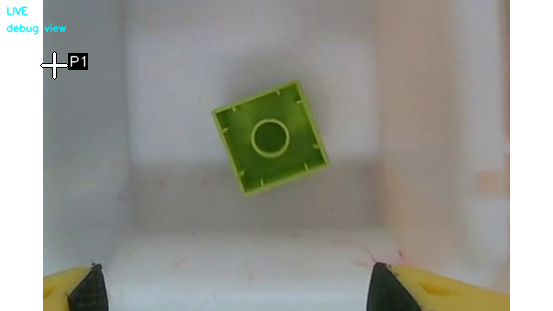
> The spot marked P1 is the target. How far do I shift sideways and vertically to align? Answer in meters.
Along its own axes, the gripper should go toward the spot marked P1 by 0.049 m to the left and 0.028 m up.
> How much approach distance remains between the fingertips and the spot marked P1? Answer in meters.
Only counting the approach direction, the spot marked P1 is forward of the fingertip plane by 0.052 m.
